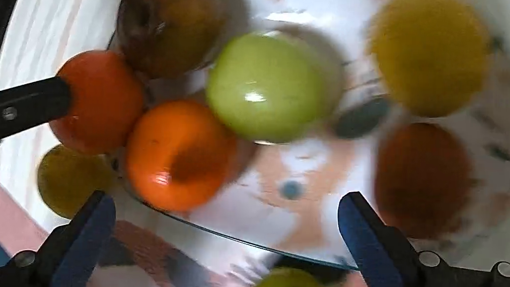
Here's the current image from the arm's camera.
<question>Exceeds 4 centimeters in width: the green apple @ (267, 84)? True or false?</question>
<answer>true</answer>
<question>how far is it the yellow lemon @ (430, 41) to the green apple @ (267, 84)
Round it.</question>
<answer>7 centimeters</answer>
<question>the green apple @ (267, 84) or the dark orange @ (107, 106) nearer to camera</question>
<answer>the green apple</answer>
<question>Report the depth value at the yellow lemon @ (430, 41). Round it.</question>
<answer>10 centimeters</answer>
